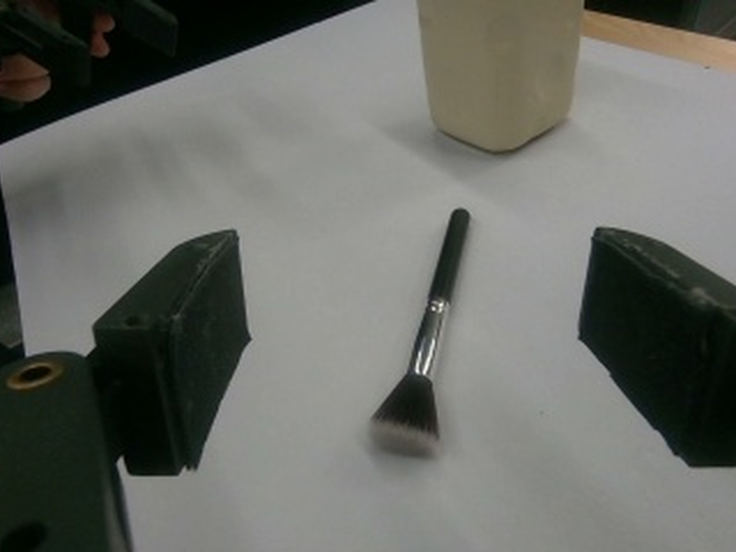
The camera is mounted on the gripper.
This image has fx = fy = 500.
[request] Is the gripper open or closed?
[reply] Open
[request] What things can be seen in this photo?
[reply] A makeup brush, a cream-coloured container, a white tabletop, dark gripper jaws, and part of a hand near the top left corner.
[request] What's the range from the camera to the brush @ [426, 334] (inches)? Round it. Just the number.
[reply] 9
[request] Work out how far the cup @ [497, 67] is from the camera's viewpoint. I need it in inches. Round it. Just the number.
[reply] 11
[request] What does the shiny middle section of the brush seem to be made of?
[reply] Silver-coloured metal
